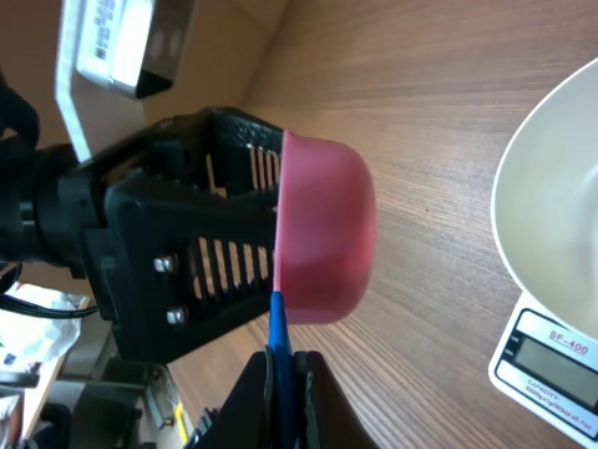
**How much distance separates the camera from the point at [589, 389]?**
25.0 centimeters

**How much distance separates the camera from the point at [470, 334]?**
33.6 centimeters

**How much distance separates the camera from the point at [278, 80]?**
76.8 centimeters

**How much distance separates the camera from the point at [561, 119]?**
24.5 centimeters

**How much distance separates the camera from the point at [197, 413]?**
61.3 centimeters

**How much distance separates the camera from the point at [206, 127]?**
21.1 centimeters

